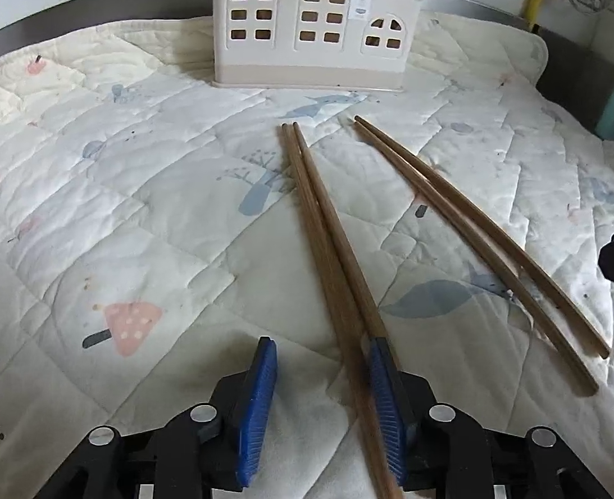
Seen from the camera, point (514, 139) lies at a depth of 0.281 m.
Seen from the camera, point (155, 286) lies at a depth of 0.143 m.
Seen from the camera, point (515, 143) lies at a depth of 0.276 m.
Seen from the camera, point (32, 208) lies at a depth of 0.173 m.
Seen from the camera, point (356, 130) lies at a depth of 0.249 m.
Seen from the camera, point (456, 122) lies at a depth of 0.285 m.
